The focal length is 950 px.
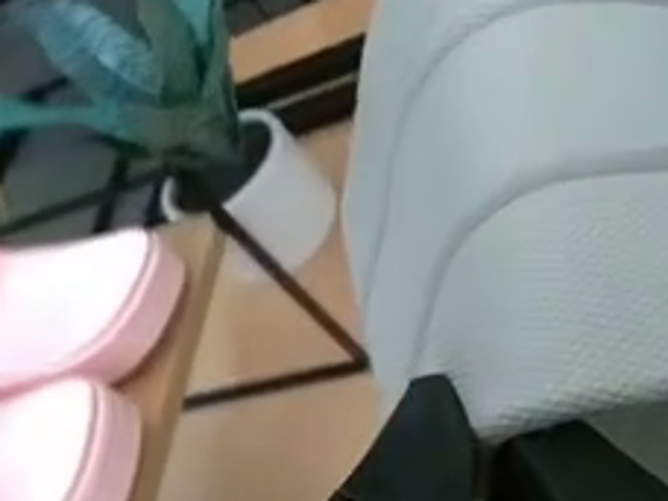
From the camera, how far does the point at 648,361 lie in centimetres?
9.0

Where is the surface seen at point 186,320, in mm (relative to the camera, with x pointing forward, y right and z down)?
(438, -67, 32)

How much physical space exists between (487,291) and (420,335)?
1.4 centimetres

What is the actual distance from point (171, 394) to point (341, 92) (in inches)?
15.26

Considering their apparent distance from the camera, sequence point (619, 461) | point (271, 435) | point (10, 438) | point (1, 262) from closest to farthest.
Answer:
point (619, 461)
point (10, 438)
point (1, 262)
point (271, 435)

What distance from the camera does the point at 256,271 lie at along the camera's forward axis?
26.25 inches

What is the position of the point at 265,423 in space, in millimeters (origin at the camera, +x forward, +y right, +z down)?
(587, -42, 107)

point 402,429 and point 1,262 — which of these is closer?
point 402,429

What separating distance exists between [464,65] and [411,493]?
61 millimetres

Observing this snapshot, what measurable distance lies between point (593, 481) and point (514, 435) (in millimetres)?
12

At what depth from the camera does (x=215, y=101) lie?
597 millimetres

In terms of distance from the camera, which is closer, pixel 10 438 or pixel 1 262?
pixel 10 438

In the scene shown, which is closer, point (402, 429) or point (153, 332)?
point (402, 429)

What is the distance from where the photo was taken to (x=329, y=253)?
0.655 meters

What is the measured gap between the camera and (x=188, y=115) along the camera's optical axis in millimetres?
591

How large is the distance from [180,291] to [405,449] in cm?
36.7

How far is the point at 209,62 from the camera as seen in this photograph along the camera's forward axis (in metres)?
0.585

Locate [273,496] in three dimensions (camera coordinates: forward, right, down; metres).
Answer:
(0.547, -0.034, 0.142)

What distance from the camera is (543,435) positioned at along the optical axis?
86 mm

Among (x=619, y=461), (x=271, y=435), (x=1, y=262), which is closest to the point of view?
(x=619, y=461)

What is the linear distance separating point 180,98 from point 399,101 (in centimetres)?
47.3

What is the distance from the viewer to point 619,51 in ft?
0.359

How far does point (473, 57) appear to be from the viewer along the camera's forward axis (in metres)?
0.116
